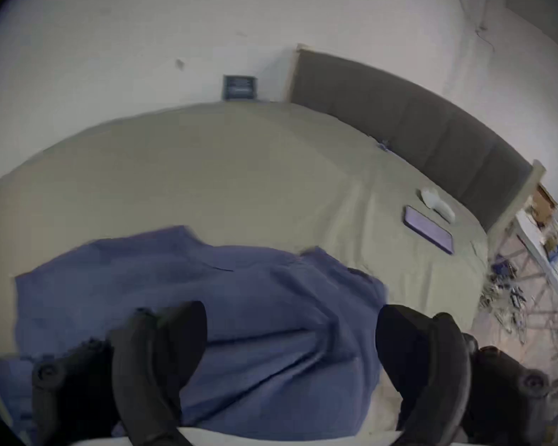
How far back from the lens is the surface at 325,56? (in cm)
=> About 67.6 cm.
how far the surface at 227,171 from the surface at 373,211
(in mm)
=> 328 mm
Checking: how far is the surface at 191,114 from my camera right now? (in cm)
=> Roughly 64.3 cm from the viewpoint.
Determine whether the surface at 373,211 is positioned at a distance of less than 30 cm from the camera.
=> Nope
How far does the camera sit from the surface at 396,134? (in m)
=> That's 0.569 m.
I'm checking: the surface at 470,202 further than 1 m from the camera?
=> Nope
